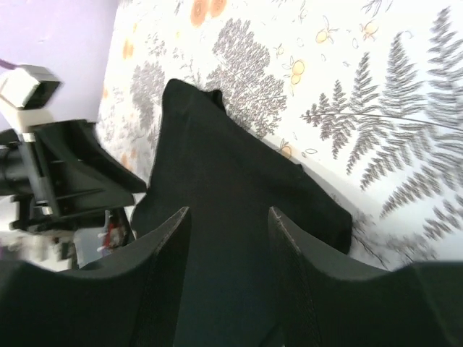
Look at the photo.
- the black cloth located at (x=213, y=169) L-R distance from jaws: 1.6cm to the left
